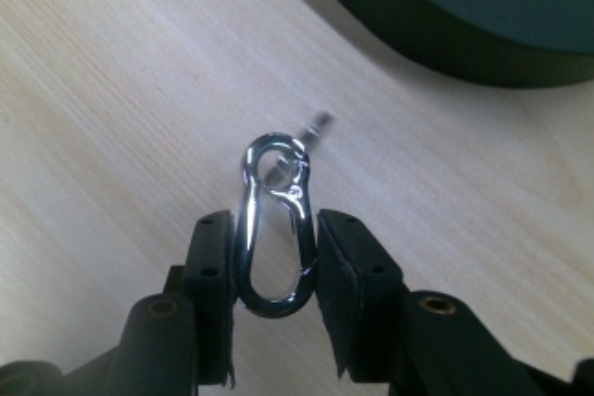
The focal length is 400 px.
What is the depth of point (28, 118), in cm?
13.9
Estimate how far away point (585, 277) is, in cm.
12.8
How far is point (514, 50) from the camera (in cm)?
10.2
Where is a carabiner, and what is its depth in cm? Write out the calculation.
Position in the image: (290, 195)
Endpoints: (275, 134), (275, 316)
Size in the image = 316 - 134 = 182 px
True size ≈ 4.7 cm
Depth = focal length × true size / size in the image = 400 × 4.7 / 182 = 10.3 cm
